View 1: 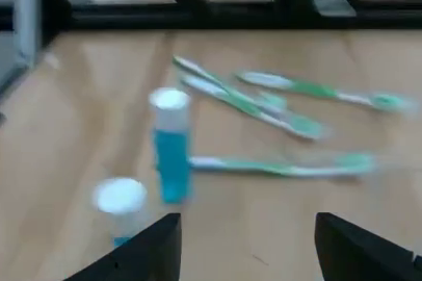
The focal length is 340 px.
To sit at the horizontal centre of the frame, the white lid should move right.
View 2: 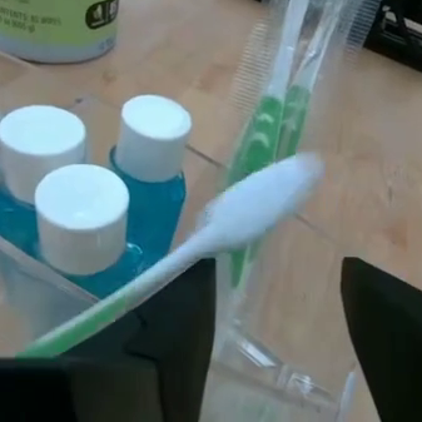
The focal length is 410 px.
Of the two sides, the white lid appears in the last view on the left.
